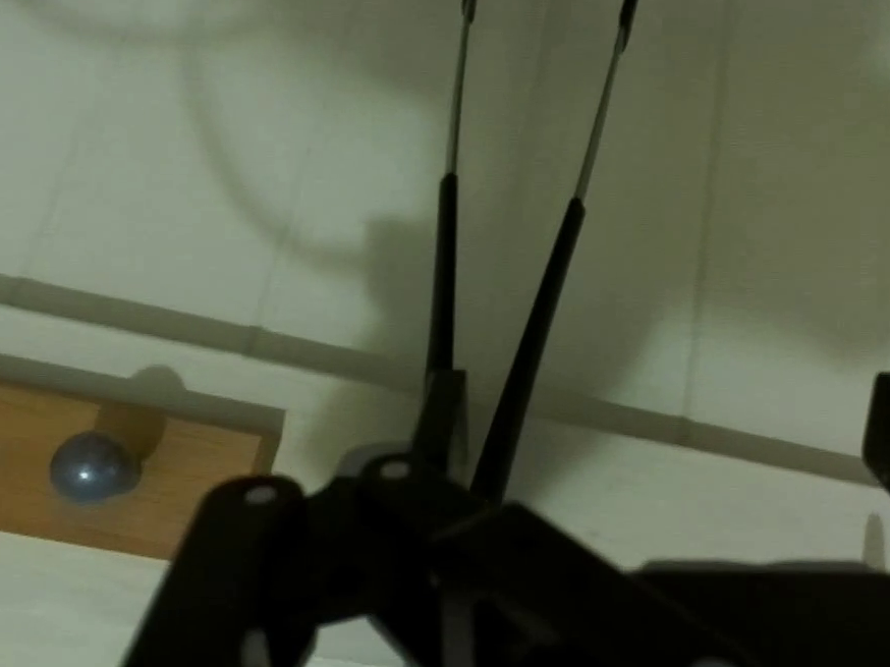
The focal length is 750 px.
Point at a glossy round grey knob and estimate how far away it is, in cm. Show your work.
Pixel: (95, 468)
Opposite edges: (83, 433), (104, 498)
Size in pixels = sqrt((104 - 83)**2 + (498 - 433)**2) = 68 px
Real size ~ 1.8 cm
Distance = focal length * real size / size in pixels = 750 * 1.8 / 68 = 19.9 cm
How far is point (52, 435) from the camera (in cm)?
22.1
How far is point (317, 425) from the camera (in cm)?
25.1
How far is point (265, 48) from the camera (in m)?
0.314
